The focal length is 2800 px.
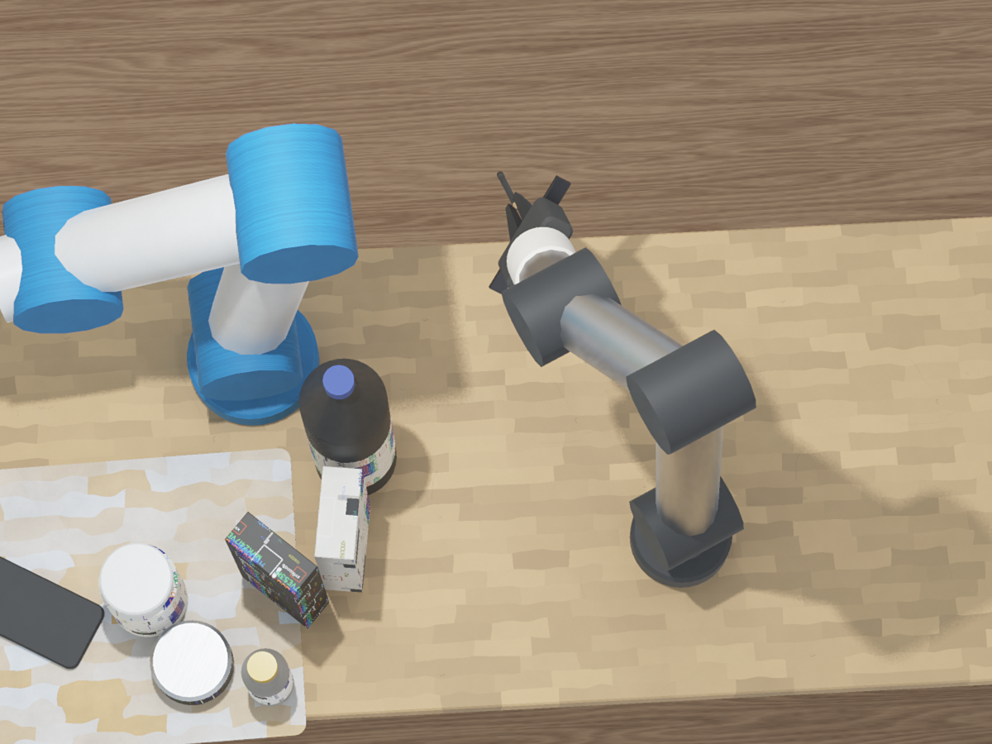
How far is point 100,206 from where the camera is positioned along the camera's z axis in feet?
8.928

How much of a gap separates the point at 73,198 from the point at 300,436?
1.401 feet

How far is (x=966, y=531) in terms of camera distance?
296.5cm

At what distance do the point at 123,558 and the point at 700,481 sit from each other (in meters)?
0.607

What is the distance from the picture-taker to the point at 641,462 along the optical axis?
9.801 feet

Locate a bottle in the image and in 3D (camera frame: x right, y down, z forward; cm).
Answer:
(267, 677), at (-23.0, 30.8, 281.5)

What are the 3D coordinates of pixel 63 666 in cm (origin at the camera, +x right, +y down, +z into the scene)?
(-45.3, 30.8, 292.4)

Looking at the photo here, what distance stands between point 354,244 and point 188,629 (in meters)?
0.571

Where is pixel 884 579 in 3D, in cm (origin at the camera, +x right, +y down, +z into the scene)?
(41.1, 22.0, 295.2)

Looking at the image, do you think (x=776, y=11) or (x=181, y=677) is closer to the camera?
(x=181, y=677)

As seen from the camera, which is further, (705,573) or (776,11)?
(776,11)

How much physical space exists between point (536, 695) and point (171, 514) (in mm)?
433

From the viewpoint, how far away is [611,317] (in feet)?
8.388

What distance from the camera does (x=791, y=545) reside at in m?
2.962

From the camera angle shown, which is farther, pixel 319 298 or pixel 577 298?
pixel 319 298

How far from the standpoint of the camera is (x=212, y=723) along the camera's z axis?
2913 millimetres

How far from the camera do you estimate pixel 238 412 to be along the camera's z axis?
2.968 meters

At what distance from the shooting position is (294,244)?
8.144ft
